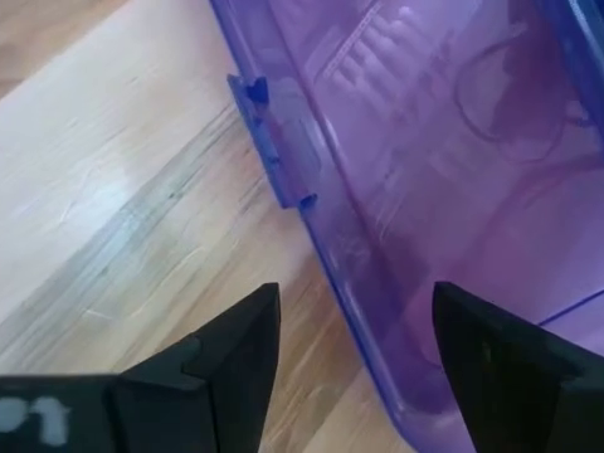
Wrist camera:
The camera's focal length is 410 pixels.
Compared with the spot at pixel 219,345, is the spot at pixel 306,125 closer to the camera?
no
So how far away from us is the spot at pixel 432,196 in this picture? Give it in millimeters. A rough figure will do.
141
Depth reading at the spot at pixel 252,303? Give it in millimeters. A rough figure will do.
92
